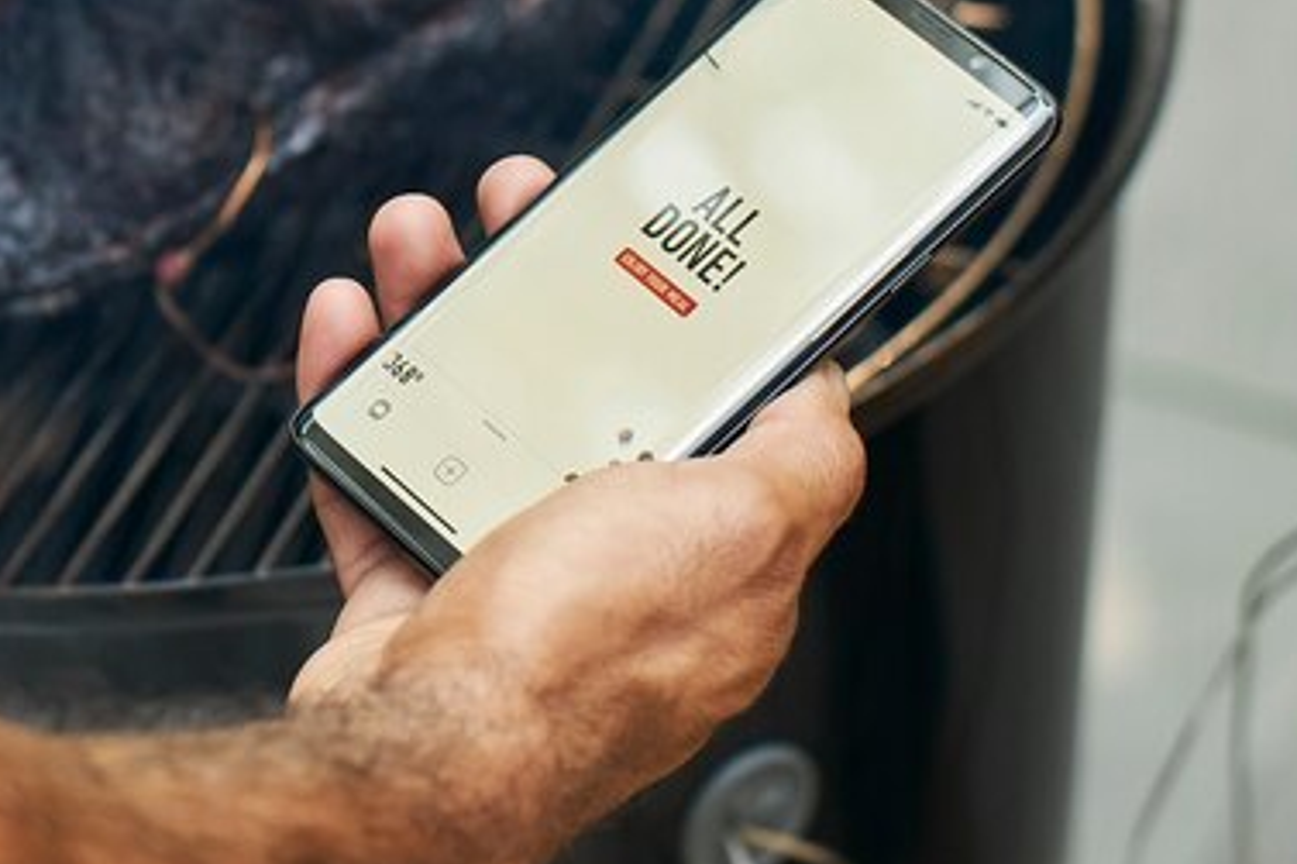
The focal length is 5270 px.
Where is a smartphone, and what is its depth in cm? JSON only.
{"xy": [686, 259], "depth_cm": 102.6}
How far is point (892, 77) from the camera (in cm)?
104.3
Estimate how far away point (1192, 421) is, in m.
1.677
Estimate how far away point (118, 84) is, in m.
1.142
